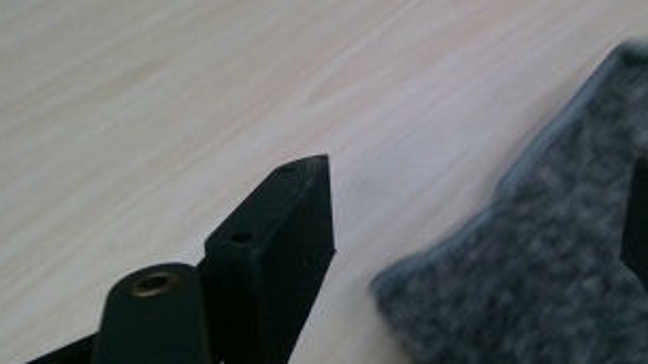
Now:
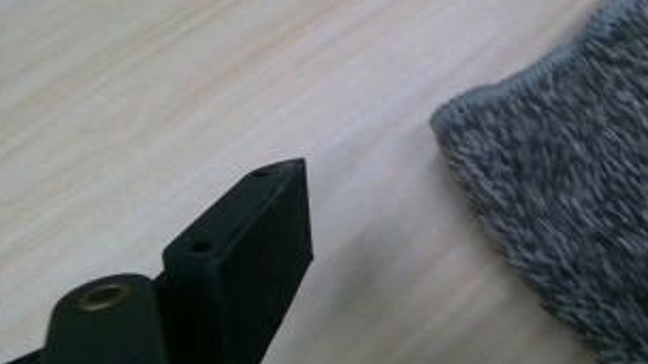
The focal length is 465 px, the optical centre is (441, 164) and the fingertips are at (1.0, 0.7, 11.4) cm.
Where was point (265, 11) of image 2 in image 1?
[260, 140]
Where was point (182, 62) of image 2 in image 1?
[191, 187]
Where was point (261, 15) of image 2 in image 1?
[257, 144]
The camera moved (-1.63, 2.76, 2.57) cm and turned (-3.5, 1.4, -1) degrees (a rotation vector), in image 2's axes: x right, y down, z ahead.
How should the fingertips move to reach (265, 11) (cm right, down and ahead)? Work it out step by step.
In image 1: (260, 140)
Lens distortion: small
With the camera's turn undone = (260, 140) rotated by (3.5, -1.4, 1) degrees = (246, 108)
Shift in y = 108 - 11 = 97 px
Pixels from centre = 108 - 164 = -56 px
Depth = (focal length × move down - pixels from centre × move ahead) / shift = (465 × 2.76 - (-56) × 2.57) / 97 = (1283.4 - (-143.92)) / 97 = 1427.32 / 97 = 14.7 cm
Right of the camera = (x - centre x) × depth / focal length = (265 - 441) × 14.7 / 465 = -5.6 cm
Down from the camera = (y - centre y) × depth / focal length = (11 - 164) × 14.7 / 465 = -4.8 cm
Offset = (right, down, depth) - fingertips = (-5.6, -4.8, 14.7) - (1.0, 0.7, 11.4) = (-6.6, -5.5, 3.3) cm
If I closed now, would that point be between the fingertips? no
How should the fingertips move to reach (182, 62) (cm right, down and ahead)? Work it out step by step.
In image 1: (191, 187)
Lens distortion: small
With the camera's turn undone = (191, 187) rotated by (3.5, -1.4, 1) degrees = (176, 154)
Shift in y = 154 - 62 = 92 px
Pixels from centre = 154 - 164 = -10 px
Depth = (focal length × move down - pixels from centre × move ahead) / shift = (465 × 2.76 - (-10) × 2.57) / 92 = (1283.4 - (-25.7)) / 92 = 1309.1 / 92 = 14.2 cm
Right of the camera = (x - centre x) × depth / focal length = (182 - 441) × 14.2 / 465 = -7.9 cm
Down from the camera = (y - centre y) × depth / focal length = (62 - 164) × 14.2 / 465 = -3.1 cm
Offset = (right, down, depth) - fingertips = (-7.9, -3.1, 14.2) - (1.0, 0.7, 11.4) = (-8.9, -3.8, 2.8) cm
If I closed now, would that point be between the fingertips? no
